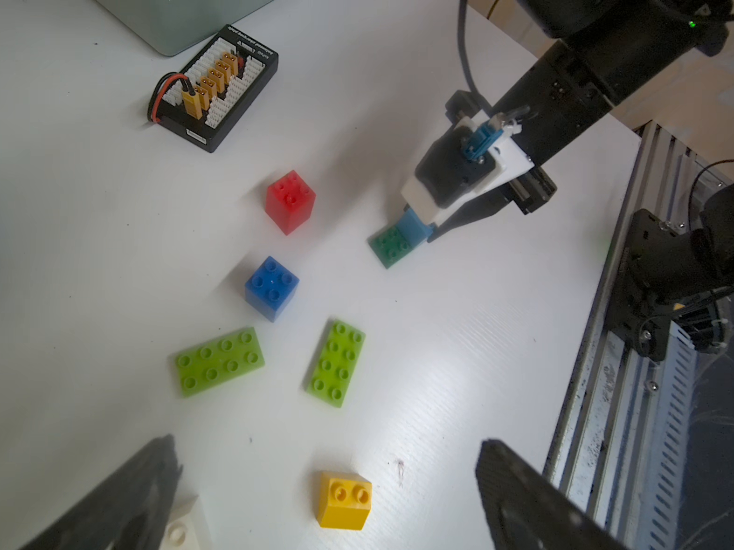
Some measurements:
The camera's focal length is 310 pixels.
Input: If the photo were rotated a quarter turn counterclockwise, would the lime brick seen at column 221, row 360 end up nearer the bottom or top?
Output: bottom
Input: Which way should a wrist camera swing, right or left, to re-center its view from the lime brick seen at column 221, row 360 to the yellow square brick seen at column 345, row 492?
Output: right
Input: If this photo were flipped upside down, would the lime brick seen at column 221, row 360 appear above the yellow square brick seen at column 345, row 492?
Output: no
